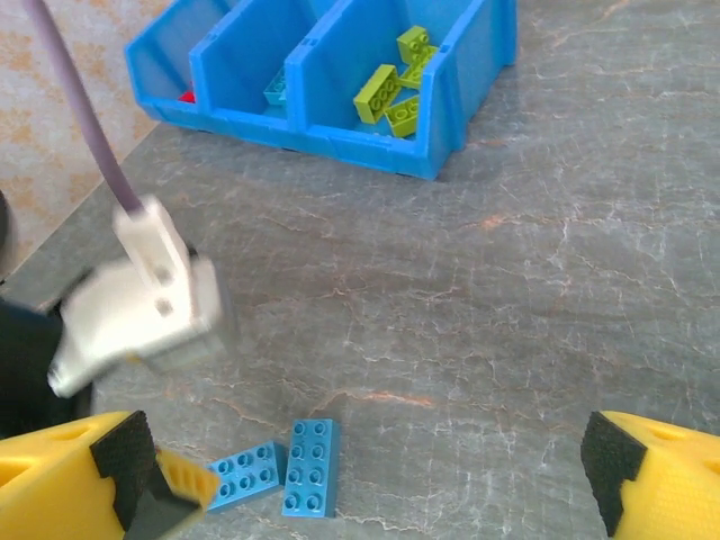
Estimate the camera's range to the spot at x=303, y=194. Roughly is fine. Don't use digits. four hundred eighty-five millimetres
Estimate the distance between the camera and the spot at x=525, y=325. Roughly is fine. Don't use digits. three hundred thirty-three millimetres
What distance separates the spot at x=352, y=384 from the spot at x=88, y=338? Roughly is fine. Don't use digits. two hundred four millimetres
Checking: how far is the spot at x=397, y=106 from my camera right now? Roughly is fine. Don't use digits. four hundred seventy-two millimetres
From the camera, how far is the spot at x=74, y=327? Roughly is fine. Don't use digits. two hundred one millimetres
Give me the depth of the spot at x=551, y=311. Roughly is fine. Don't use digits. three hundred thirty-three millimetres
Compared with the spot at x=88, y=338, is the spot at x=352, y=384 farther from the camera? yes
